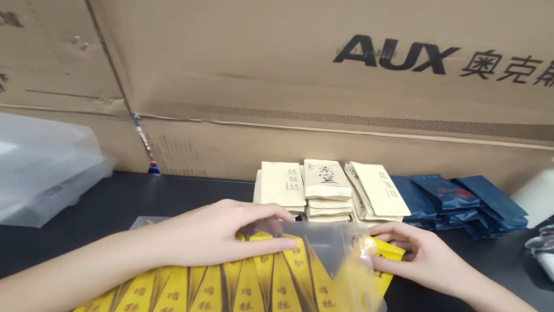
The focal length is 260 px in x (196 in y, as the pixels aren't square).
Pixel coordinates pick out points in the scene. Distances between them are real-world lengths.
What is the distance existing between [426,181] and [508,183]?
0.559ft

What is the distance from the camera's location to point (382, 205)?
1.016ft

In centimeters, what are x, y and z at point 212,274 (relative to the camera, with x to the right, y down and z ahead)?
(-5.7, 13.6, 21.9)

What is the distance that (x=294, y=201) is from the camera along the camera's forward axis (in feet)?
1.033

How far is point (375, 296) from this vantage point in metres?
0.195

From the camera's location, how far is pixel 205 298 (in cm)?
19.6

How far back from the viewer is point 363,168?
0.373 m

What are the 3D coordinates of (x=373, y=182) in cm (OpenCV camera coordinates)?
(13.3, 4.7, 34.7)

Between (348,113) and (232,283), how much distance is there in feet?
0.979

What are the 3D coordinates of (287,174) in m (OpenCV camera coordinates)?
(0.016, 0.035, 0.375)

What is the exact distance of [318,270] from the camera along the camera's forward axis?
0.727ft

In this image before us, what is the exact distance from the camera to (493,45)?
11.32 inches

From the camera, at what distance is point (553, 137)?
355 mm

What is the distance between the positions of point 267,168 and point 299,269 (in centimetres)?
20.4

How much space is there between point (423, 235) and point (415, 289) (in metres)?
0.075

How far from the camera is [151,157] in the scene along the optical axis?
439 mm
